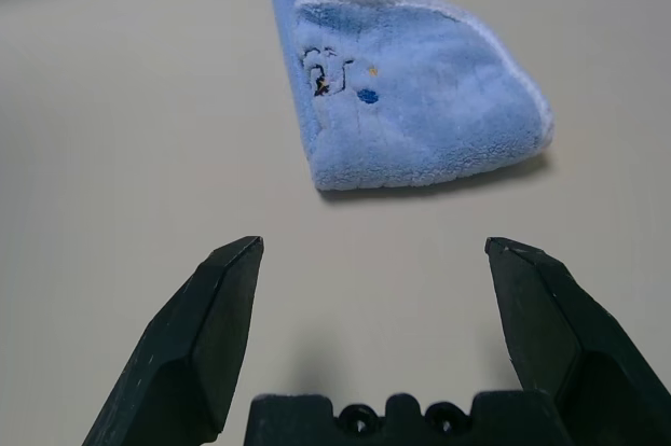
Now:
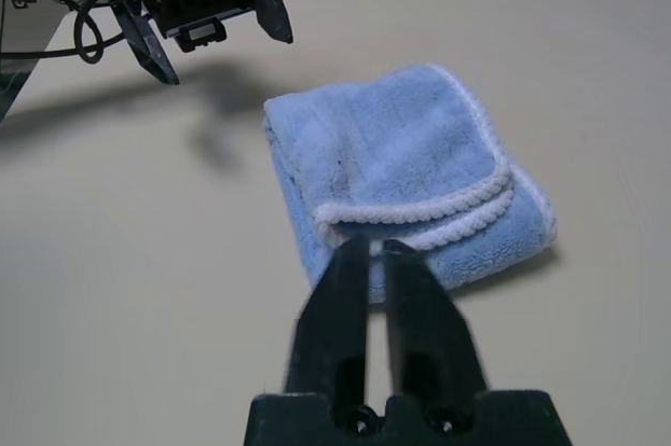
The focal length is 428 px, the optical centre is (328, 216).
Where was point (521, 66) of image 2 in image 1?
out of view
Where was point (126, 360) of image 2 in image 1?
[129, 214]
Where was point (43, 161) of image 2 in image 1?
[37, 21]
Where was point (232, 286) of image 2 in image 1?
[233, 158]
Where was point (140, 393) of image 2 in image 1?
[143, 243]
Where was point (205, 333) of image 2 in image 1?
[205, 197]
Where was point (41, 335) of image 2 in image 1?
[45, 186]
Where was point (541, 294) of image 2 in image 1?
[526, 193]
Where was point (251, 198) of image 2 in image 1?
[255, 79]
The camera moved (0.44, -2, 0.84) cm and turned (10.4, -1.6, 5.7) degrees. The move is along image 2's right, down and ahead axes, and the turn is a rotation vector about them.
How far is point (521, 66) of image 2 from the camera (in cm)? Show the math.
Match in image 1: out of view, so can't triangulate
Depth by eye ≈ 36.9 cm
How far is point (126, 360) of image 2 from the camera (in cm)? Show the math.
Match in image 1: (129, 214)
Lens distortion: small
Corrected for the turn = (129, 214) rotated by (-10.4, 1.6, -5.7) degrees = (144, 311)
Shift in y = 311 − 360 = -49 px
Pixels from centre = 311 − 216 = 95 px
Depth = (focal length × move down − pixels from centre × move ahead) ÷ shift = (428 × (-2) − 95 × 0.84) ÷ (-49) = (-856 − 79.8) ÷ (-49) = -935.8 ÷ (-49) = 19.1 cm
